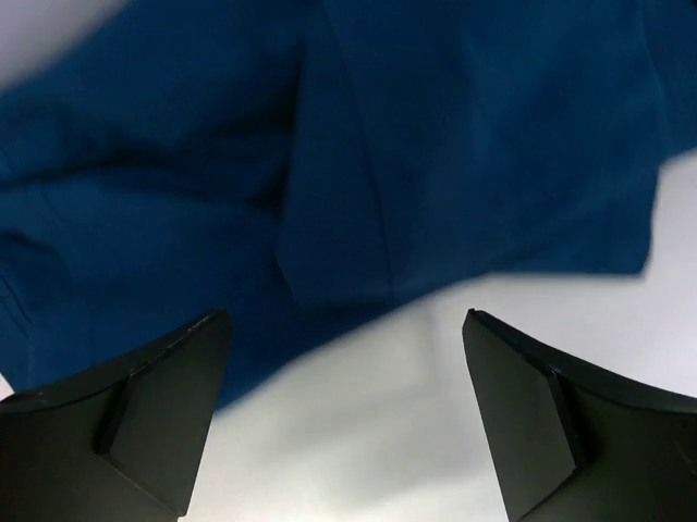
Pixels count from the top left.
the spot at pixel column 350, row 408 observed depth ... 184 millimetres
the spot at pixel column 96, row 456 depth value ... 73 millimetres
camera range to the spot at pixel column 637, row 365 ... 187 millimetres
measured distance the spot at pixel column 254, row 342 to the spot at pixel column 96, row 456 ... 111 millimetres
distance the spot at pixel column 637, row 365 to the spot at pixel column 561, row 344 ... 35 millimetres
